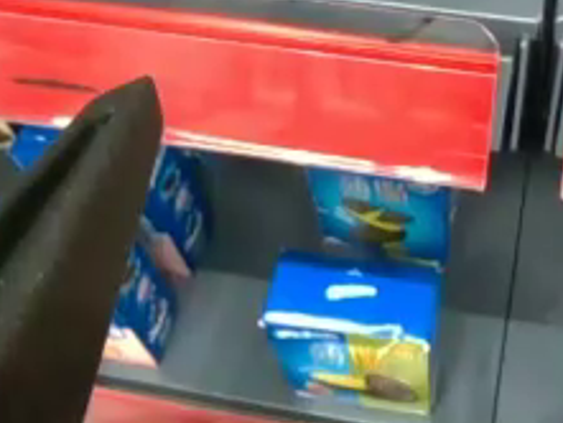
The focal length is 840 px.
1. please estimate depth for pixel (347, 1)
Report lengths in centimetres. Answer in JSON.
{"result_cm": 22.2}
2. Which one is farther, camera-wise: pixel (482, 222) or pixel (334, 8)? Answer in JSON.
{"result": "pixel (482, 222)"}
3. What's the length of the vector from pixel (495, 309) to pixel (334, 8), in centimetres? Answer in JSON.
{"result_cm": 44.7}
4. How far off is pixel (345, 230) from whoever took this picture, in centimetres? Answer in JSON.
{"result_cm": 62.8}
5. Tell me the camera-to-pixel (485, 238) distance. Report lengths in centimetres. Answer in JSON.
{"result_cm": 65.1}
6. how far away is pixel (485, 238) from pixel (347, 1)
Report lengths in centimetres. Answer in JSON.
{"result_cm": 45.9}
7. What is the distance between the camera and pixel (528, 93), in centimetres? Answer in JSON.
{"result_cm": 22.1}
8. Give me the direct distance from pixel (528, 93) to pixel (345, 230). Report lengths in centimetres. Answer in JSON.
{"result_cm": 40.9}
